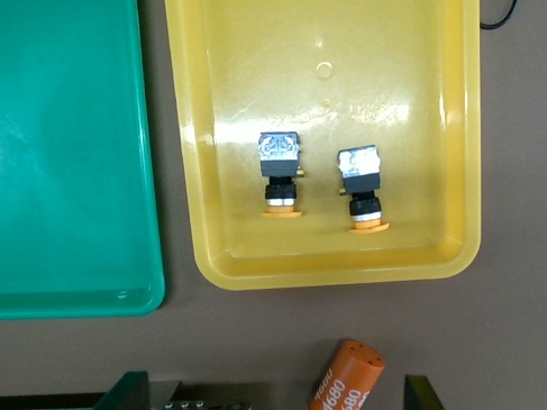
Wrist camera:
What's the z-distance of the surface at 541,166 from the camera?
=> Around 39.3 cm.
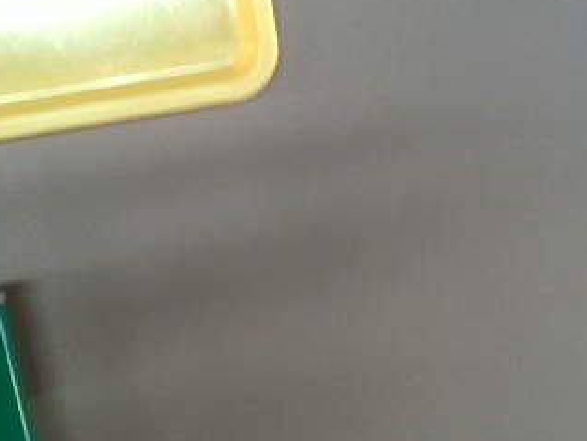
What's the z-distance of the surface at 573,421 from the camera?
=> Around 65.9 cm.
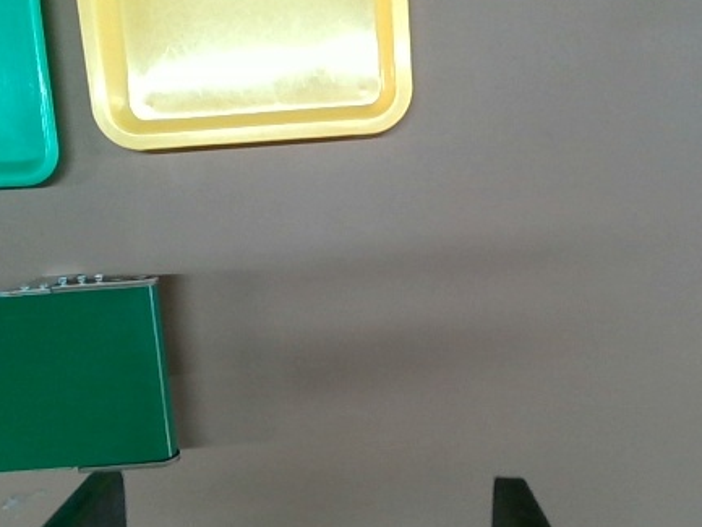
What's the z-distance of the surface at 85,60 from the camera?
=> Around 51.4 cm.
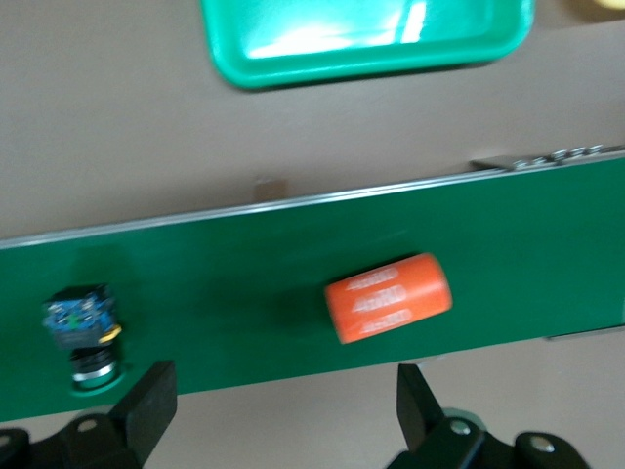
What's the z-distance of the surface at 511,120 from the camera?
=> Around 33.9 cm.
